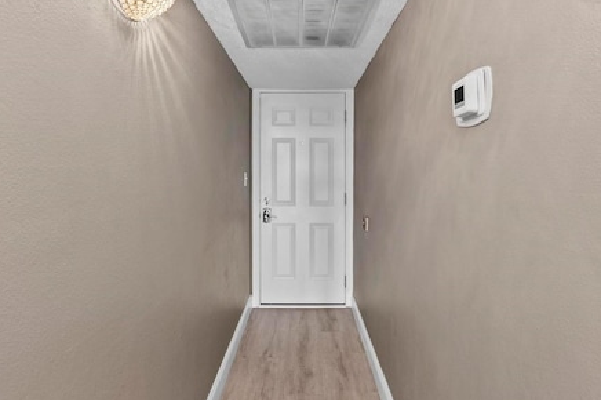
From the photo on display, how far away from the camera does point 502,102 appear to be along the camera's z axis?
3.35 ft

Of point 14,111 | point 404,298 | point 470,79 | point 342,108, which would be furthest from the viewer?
point 342,108

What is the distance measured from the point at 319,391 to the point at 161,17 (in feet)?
7.25

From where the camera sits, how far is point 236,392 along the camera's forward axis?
8.33 ft

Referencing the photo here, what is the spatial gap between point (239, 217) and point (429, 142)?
6.38 ft

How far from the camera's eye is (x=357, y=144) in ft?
11.8

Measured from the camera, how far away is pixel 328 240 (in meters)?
3.93

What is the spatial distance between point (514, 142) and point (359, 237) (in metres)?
2.60

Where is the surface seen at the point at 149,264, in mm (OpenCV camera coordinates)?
(-518, 215, 1426)

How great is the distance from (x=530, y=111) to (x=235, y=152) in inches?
95.6

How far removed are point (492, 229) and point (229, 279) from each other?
2.14 metres

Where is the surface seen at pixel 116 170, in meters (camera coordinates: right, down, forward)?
(-0.52, -0.09, 1.16)

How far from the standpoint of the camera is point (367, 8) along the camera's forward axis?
76.5 inches

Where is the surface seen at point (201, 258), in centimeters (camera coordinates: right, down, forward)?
(-51, 30, 215)

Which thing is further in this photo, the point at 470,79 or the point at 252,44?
the point at 252,44

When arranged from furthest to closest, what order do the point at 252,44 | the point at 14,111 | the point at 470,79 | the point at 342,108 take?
the point at 342,108 → the point at 252,44 → the point at 470,79 → the point at 14,111

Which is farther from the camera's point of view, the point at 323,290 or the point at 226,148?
the point at 323,290

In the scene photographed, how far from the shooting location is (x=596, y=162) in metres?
0.70

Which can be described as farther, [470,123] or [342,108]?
[342,108]

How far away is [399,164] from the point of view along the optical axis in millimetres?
2113

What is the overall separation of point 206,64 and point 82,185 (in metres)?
1.32

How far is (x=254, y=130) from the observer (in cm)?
380

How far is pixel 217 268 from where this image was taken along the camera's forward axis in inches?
99.4
